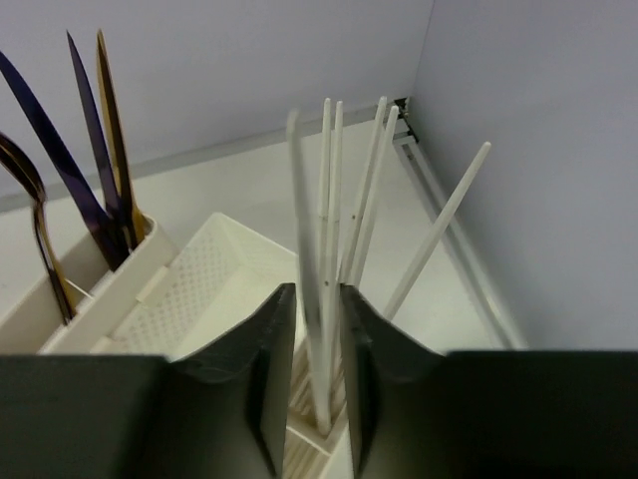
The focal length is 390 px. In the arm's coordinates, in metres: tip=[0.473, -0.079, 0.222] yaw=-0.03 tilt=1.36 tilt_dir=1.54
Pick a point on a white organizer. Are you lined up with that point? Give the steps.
White organizer: at (214, 288)
Where the gripper would land if lowered vertically: (320, 383)
Error right in the picture ≈ -0.098 m
Error up in the picture ≈ 0.080 m
Picture right, in the arm's axes = (cos(yaw), sin(yaw)) = (cos(-0.03), sin(-0.03)) = (1.000, -0.030)
Picture up, in the arm's axes = (-sin(yaw), cos(yaw)) = (0.030, 1.000)
Move = error right × picture right + error up × picture up = -0.098 × (1.000, -0.030) + 0.080 × (0.030, 1.000) = (-0.096, 0.083) m
Goal = tip + move = (0.473, -0.079) + (-0.096, 0.083) = (0.377, 0.004) m
Length of the move = √((-0.096)² + 0.083²) = 0.127 m
Lined up (within 0.02 m)? 0.127 ≥ 0.02, so no
